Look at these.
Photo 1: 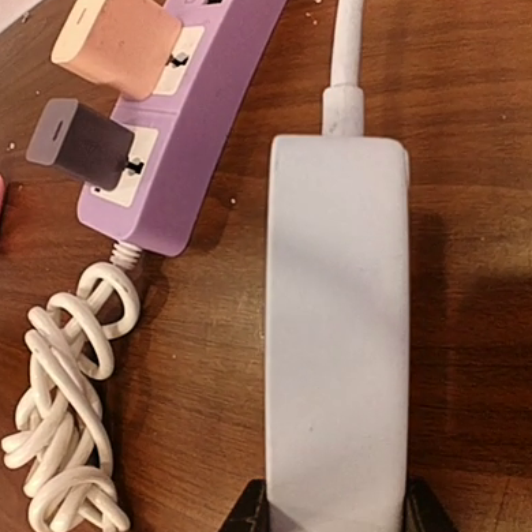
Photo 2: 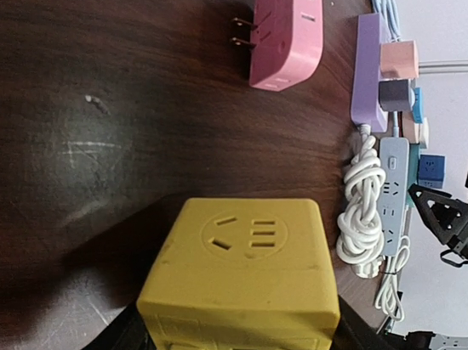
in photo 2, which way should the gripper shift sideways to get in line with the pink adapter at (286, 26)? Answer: right
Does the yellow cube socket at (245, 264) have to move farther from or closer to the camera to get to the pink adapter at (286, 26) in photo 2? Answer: farther
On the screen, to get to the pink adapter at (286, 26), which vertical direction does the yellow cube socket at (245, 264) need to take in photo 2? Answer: up
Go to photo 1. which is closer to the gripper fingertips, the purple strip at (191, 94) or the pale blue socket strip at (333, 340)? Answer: pale blue socket strip
